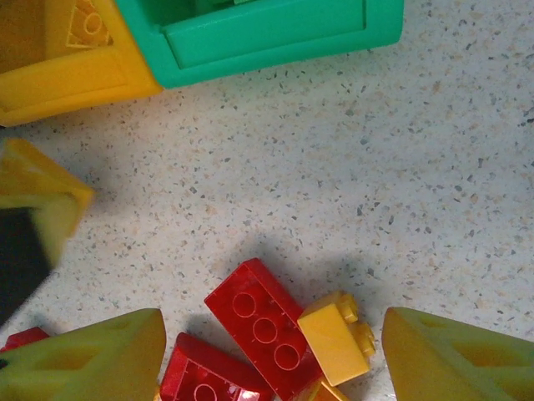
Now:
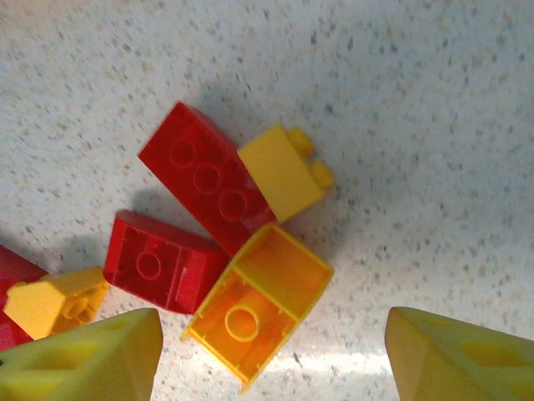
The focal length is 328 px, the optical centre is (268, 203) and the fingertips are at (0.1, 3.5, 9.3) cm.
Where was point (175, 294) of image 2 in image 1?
out of view
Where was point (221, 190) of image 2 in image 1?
[277, 341]
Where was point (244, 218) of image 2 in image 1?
[296, 368]
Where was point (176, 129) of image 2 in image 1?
[240, 284]
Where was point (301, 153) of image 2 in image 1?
[351, 328]
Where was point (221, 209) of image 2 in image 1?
[276, 358]
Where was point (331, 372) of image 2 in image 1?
out of view
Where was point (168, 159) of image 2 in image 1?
[230, 308]
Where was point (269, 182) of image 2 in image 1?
[325, 355]
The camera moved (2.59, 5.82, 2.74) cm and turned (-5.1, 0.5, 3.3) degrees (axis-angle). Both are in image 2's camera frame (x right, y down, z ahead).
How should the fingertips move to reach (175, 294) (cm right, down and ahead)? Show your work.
Same point in image 1: out of view, so can't triangulate
Depth by eye ≈ 14.7 cm
Right of the camera = (x - centre x) · depth / focal length = (175 - 268) · 14.7 / 328 = -4.2 cm
Down from the camera = (y - centre y) · depth / focal length = (294 - 203) · 14.7 / 328 = 4.1 cm
Offset = (right, down, depth) - fingertips = (-4.2, 4.1, 14.7) - (0.1, 3.5, 9.3) = (-4.3, 0.6, 5.4) cm
Between the fingers? no
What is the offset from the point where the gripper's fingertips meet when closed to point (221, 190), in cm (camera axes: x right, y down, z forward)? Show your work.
Same point in image 1: (277, 341)
Lens distortion: small
Without the rotation = (277, 341) rotated by (5.1, -0.5, -3.3) degrees = (281, 307)
Parallax in y = 307 - 190 = 117 px
Pixels from centre = 307 - 203 = 104 px
Depth = (focal length · move down - pixels from centre · move ahead) / parallax = (328 · 5.82 - 104 · 2.74) / 117 = (1908.96 - 284.96) / 117 = 1624 / 117 = 13.9 cm
Right of the camera = (x - centre x) · depth / focal length = (221 - 268) · 13.9 / 328 = -2.0 cm
Down from the camera = (y - centre y) · depth / focal length = (190 - 203) · 13.9 / 328 = -0.6 cm
Offset = (right, down, depth) - fingertips = (-2.0, -0.6, 13.9) - (0.1, 3.5, 9.3) = (-2.1, -4.1, 4.6) cm
Between the fingers? no
